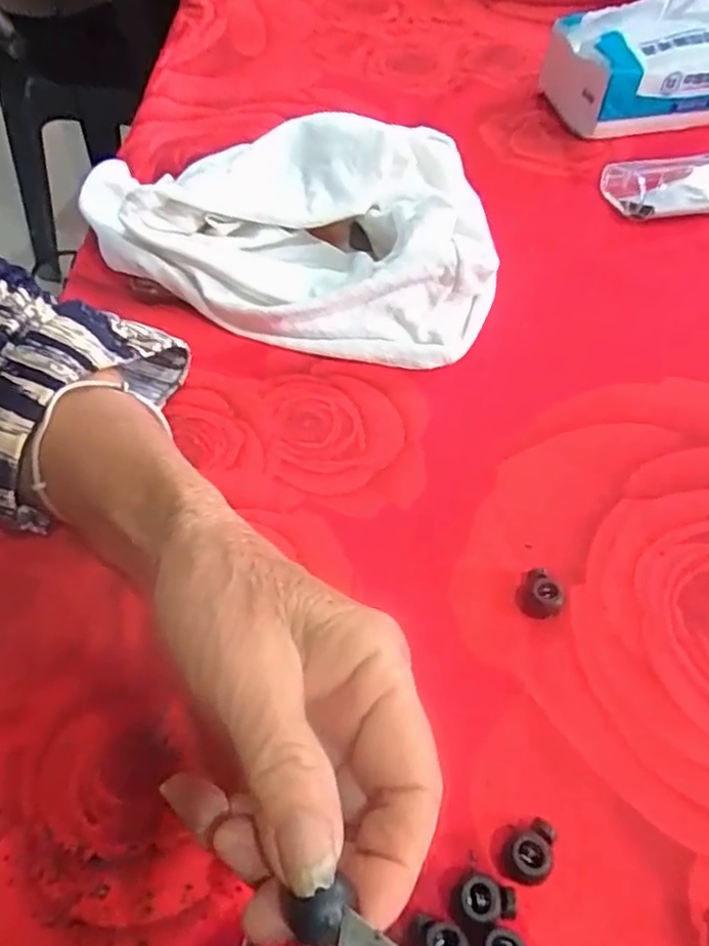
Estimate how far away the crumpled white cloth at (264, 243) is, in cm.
36.6
